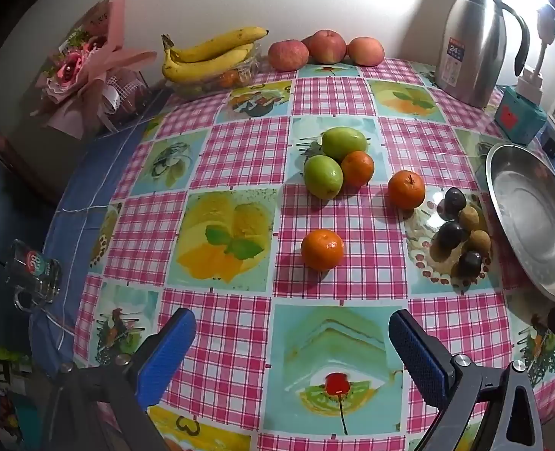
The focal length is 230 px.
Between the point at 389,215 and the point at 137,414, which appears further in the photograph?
the point at 389,215

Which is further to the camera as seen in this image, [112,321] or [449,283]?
[112,321]

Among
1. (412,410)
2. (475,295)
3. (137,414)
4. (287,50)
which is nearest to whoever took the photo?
(137,414)

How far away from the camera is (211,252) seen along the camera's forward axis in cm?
23.7

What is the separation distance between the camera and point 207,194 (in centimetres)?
27.4

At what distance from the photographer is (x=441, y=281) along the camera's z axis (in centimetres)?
17.6

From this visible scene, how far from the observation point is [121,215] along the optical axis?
0.296 meters

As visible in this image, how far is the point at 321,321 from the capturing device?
7.25 inches

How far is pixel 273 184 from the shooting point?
10.32 inches

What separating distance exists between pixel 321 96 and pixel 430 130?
174mm

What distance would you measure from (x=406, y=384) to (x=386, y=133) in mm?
289

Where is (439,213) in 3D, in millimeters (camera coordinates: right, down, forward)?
(174, -16, 208)

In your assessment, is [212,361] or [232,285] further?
[232,285]

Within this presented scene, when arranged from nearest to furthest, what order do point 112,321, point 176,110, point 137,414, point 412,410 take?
1. point 137,414
2. point 412,410
3. point 112,321
4. point 176,110

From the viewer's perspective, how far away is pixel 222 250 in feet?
0.772

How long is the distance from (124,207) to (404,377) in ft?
1.331

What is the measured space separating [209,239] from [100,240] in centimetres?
20.5

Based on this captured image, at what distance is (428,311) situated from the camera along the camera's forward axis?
0.167m

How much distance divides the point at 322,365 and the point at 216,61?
480 mm

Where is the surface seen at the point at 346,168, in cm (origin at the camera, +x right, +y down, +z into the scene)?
(6.9, -5.8, 22.4)

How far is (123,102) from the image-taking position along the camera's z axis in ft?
1.342

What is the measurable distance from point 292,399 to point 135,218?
0.294 metres

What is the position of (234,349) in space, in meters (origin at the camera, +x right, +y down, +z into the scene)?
(-0.039, 0.109, 0.183)
